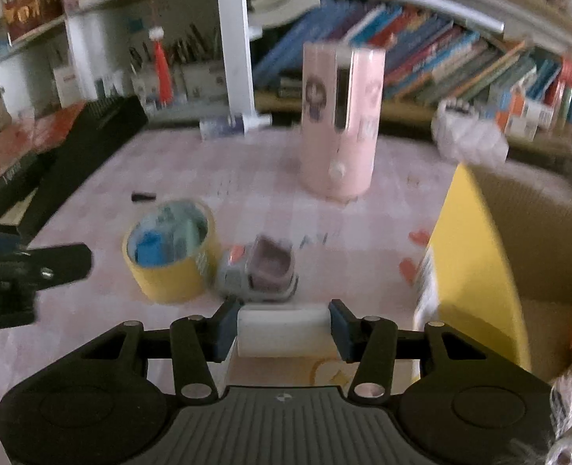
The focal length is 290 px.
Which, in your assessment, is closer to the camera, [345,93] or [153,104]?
[345,93]

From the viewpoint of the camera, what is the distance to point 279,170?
372mm

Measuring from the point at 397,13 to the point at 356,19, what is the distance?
0.252ft

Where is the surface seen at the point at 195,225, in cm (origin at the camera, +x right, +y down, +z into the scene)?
(-8.1, -0.6, 25.6)

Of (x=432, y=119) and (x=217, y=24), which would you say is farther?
(x=217, y=24)

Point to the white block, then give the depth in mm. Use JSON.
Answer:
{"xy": [283, 330], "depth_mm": 121}

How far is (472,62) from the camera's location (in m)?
0.40

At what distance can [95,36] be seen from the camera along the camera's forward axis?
49.1 centimetres

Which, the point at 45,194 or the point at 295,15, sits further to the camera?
the point at 295,15

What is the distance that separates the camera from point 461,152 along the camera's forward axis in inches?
14.83

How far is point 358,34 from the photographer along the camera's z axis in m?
0.42

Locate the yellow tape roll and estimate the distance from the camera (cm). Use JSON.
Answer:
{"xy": [171, 252], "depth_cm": 23.4}

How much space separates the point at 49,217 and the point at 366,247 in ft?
1.36

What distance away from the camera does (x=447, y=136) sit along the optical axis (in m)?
0.38

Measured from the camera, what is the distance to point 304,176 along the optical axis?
337mm

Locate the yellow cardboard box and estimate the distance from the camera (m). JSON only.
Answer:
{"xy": [478, 257], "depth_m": 0.119}

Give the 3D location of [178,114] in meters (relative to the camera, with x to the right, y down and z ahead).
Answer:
(-0.222, -0.244, 0.548)

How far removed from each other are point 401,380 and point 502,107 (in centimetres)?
51.3

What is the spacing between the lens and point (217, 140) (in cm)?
44.8

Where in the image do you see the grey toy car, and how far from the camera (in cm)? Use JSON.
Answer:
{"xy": [259, 271], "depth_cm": 20.3}

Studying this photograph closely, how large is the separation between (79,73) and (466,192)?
0.77 meters
